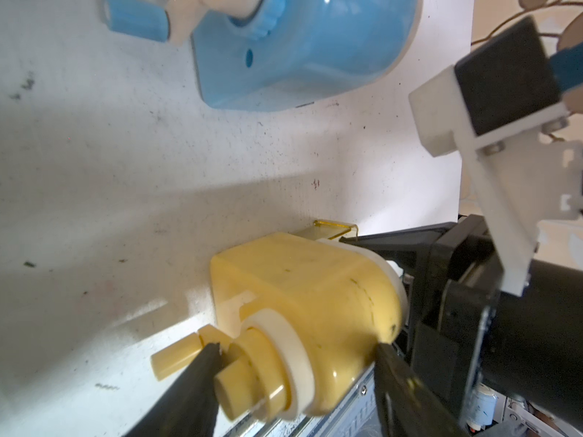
Please compute the straight-line distance between pixel 410,361 and the yellow pencil sharpener at 312,287. Roughly is fine. 3 inches
Give the depth of pixel 357,62 relative to the camera. Roughly is fine. 3 inches
Which is farther away in this picture, pixel 248,128 or the yellow pencil sharpener at 312,287? pixel 248,128
Out of pixel 462,369 and the blue sharpener at 301,52, which is closer in? the blue sharpener at 301,52
checking depth order, pixel 16,214 or pixel 199,85 nearer the camera? pixel 16,214
Need depth of pixel 303,389 from the camera. Roughly is fine. 3 inches
I'm wondering how far the blue sharpener at 301,52 is from pixel 16,214. Roughly is fine. 4 inches
Please tell me the depth of pixel 410,361 as seen from the camera. Roughly is fine. 5 inches
